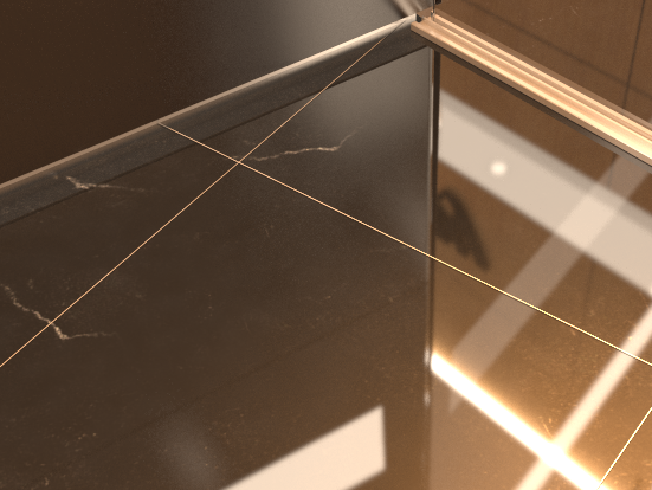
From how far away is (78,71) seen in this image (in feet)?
6.98

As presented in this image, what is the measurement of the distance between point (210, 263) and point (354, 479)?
57 centimetres

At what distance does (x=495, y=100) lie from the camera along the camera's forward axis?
237cm

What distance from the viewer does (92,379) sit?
6.18ft

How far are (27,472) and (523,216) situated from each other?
1.06m

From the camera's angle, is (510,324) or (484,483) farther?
(510,324)

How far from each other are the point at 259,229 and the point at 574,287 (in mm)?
630

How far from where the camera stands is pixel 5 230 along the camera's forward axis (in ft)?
7.12

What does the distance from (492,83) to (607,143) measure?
31 cm

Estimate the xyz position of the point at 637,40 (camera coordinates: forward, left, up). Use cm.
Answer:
(210, -61, 40)

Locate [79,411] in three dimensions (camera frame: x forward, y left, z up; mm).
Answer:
(1836, 435, -294)

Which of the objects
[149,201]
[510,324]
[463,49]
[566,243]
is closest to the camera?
[510,324]

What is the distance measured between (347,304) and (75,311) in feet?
1.71

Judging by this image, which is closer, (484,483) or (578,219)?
(484,483)

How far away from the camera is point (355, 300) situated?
1.98 metres

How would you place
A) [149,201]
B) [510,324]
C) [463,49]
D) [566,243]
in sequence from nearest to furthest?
[510,324] → [566,243] → [149,201] → [463,49]

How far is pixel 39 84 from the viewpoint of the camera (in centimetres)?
210

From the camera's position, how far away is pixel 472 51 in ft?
8.15

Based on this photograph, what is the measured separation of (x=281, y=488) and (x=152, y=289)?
52 centimetres

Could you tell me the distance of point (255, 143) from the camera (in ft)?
7.59

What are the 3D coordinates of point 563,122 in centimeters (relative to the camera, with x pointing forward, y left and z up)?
(230, -52, 26)

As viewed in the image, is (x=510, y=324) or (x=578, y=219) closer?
(x=510, y=324)

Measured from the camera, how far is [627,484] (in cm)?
167
